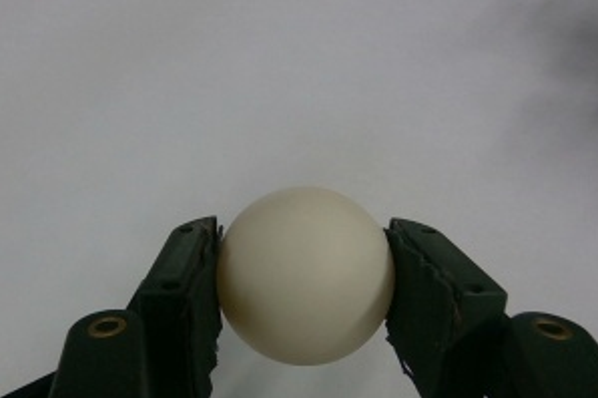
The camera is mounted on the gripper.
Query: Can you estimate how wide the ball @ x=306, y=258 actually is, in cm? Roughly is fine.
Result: Around 3 cm
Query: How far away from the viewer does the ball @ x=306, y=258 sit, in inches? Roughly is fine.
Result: Around 3 in
